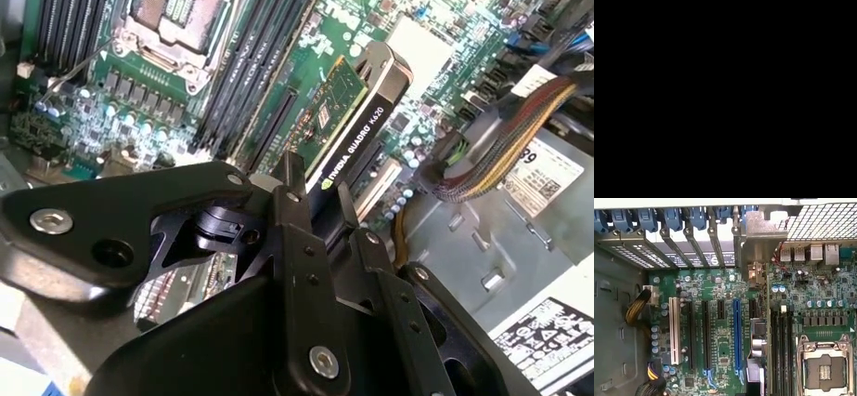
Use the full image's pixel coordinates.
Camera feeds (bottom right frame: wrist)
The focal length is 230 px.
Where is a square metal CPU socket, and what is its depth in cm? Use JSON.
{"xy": [824, 371], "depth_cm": 30.4}
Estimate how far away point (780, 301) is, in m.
0.301
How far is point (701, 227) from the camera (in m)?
0.186
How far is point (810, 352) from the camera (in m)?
0.299
